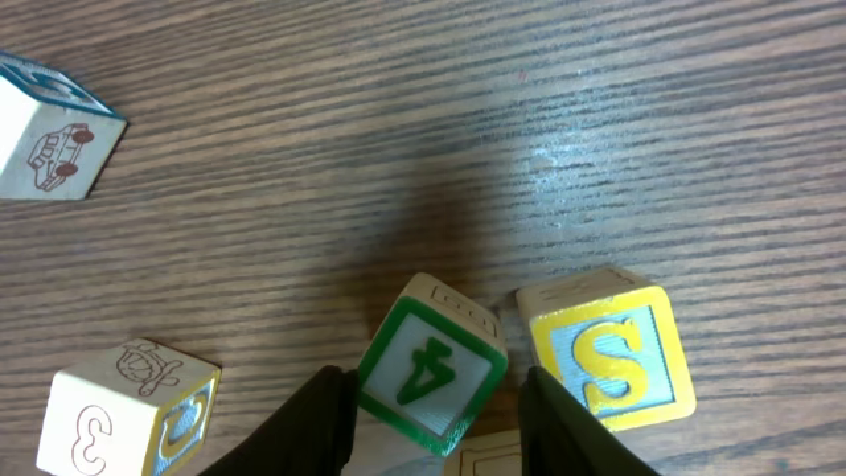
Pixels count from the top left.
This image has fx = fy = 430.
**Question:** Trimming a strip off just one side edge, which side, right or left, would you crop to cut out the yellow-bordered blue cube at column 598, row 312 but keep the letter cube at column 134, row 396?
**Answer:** Right.

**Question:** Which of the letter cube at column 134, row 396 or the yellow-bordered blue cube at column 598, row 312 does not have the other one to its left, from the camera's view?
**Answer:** The letter cube.

